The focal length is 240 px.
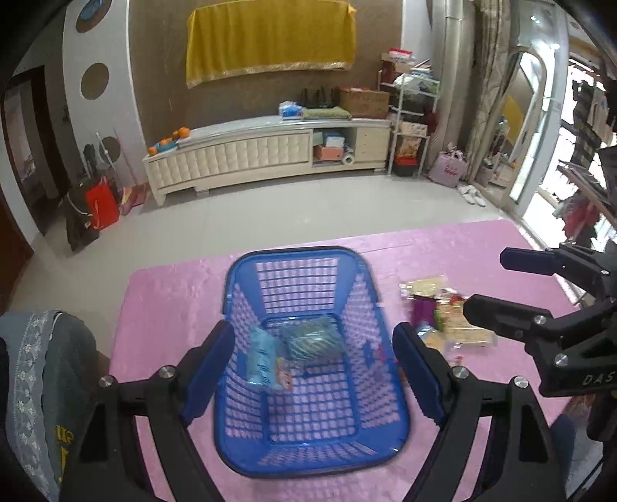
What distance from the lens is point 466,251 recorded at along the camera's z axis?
1.489 ft

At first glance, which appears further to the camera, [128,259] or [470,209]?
[470,209]

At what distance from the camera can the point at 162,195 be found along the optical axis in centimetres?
122.9

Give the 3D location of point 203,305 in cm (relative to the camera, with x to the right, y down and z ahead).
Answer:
(-18.1, 7.7, 35.8)

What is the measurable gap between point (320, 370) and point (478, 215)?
1599 millimetres

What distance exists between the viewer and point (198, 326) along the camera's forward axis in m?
0.331

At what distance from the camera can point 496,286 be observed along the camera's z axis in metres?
0.383

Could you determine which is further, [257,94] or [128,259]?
[257,94]

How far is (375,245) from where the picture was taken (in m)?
0.461

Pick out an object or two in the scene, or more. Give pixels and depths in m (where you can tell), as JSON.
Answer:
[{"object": "clear-ish blue packet", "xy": [312, 340]}, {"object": "pink tablecloth", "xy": [174, 294], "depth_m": 0.370}]

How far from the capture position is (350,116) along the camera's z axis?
4.125 feet

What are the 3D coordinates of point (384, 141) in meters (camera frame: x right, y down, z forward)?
(0.483, -0.788, 1.400)

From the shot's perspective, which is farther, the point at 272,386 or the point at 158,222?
the point at 158,222

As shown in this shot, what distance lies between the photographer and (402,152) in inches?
56.55

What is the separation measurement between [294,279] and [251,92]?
1.489 meters

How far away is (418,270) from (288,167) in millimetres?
1183

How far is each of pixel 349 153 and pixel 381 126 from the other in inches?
11.39

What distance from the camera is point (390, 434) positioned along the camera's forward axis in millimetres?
170
